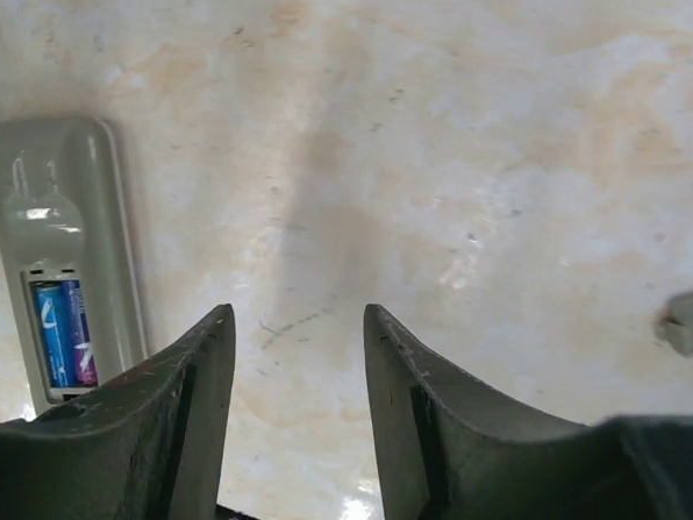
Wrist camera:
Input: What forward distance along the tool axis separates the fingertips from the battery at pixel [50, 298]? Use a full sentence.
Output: Along the tool axis, the battery at pixel [50, 298] sits beyond the tool tip by 1.1 inches.
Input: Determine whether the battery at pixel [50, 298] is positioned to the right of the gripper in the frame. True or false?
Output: False
